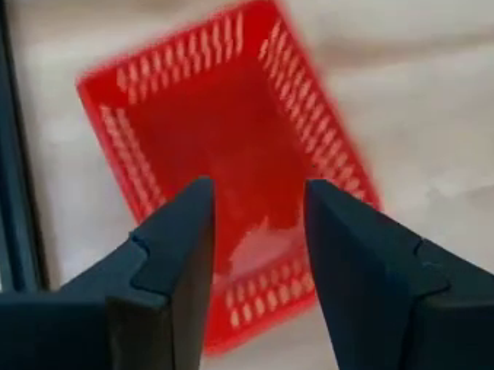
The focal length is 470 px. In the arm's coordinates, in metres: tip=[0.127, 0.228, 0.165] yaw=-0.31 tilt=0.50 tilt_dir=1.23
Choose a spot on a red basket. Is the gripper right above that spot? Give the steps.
Red basket: at (210, 107)
Where the gripper would land: (237, 196)
Offset right in the picture: about -0.017 m
Offset up in the picture: about 0.056 m
Picture right, in the arm's axes = (cos(yaw), sin(yaw)) = (cos(-0.31), sin(-0.31)) = (0.952, -0.305)
Picture up, in the arm's axes = (-sin(yaw), cos(yaw)) = (0.305, 0.952)
Move = offset right * picture right + offset up * picture up = -0.017 * (0.952, -0.305) + 0.056 * (0.305, 0.952) = (0.001, 0.058) m
New position = tip + move = (0.127, 0.228) + (0.001, 0.058) = (0.128, 0.286) m
Distance to move = sqrt(0.001^2 + 0.058^2) = 0.058 m
Lined up (within 0.02 m)? 0.058 >= 0.02, so no
